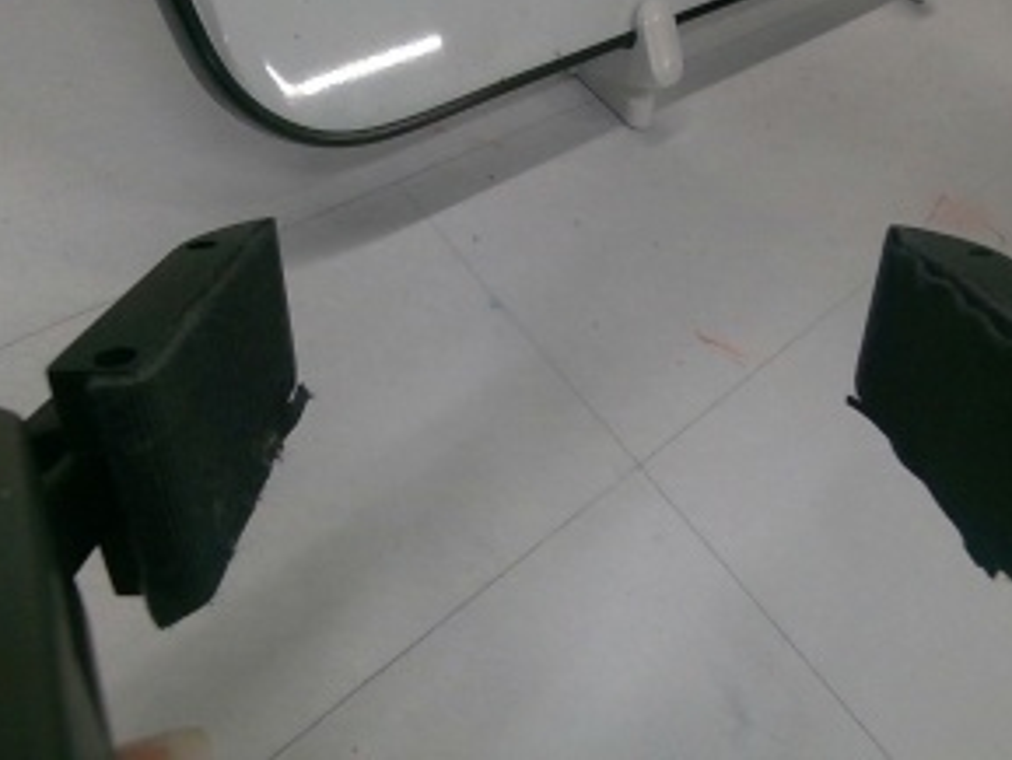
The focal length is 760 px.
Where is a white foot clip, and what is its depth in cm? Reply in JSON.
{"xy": [628, 75], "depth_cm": 20.9}
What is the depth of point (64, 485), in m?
0.066
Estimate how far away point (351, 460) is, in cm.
14.9
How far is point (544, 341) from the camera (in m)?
0.175
